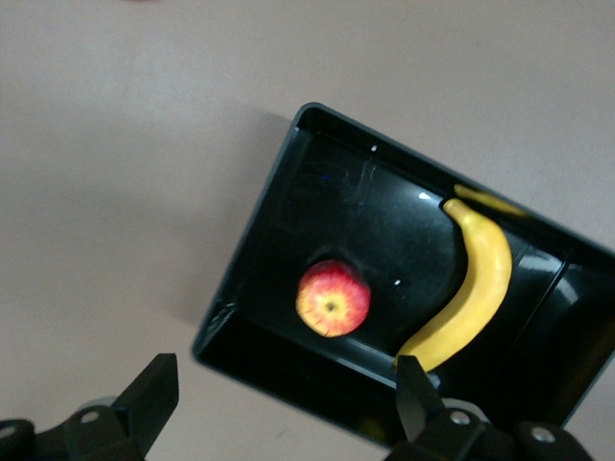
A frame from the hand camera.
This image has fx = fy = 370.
### Would the centre of the photo get closer to the banana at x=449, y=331 if the banana were nudged slightly leftward?
Yes.

### For a grab at the centre of this view, which way would the grab be too far relative to the banana, left or right?
Left.

